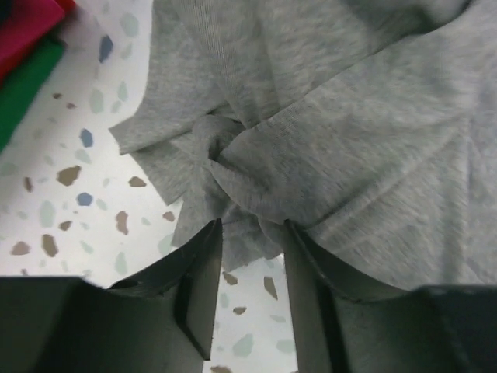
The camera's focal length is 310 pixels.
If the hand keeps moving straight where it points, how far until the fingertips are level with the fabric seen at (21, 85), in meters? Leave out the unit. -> 0.139
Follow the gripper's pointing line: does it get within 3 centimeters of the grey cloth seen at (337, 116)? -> No
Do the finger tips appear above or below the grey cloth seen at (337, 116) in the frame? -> Below
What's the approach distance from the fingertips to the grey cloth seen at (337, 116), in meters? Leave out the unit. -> 0.040
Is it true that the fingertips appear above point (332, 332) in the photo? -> Yes
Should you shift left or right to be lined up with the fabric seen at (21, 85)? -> left
